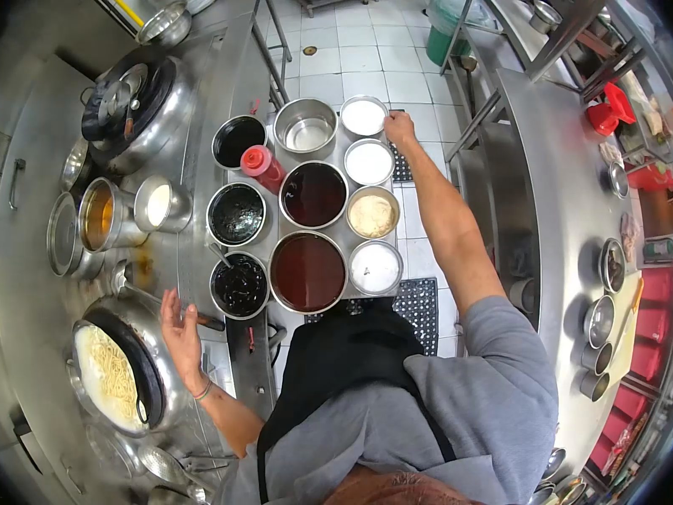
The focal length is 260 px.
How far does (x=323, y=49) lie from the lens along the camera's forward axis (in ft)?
4.785

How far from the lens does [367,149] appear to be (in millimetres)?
789

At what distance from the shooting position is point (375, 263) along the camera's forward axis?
1.927ft

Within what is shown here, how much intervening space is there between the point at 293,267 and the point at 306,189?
47.8 cm

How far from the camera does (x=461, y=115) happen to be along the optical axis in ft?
4.361

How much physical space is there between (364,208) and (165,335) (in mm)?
521

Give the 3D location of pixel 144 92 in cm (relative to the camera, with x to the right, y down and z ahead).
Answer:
(-68.8, -56.6, 60.0)

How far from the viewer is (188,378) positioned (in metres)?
0.348

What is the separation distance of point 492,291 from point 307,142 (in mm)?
566

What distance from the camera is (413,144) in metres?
0.483

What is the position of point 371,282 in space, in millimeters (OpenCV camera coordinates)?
(80, 69, 587)

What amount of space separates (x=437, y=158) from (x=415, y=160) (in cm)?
109.8

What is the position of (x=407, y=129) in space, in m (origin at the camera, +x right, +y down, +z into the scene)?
(0.156, -0.264, 0.502)

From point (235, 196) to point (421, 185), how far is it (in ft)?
1.387

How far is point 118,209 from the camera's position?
53.1cm

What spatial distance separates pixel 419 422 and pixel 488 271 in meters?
0.216

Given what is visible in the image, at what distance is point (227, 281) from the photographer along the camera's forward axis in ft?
1.884

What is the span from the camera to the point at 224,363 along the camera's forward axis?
623mm
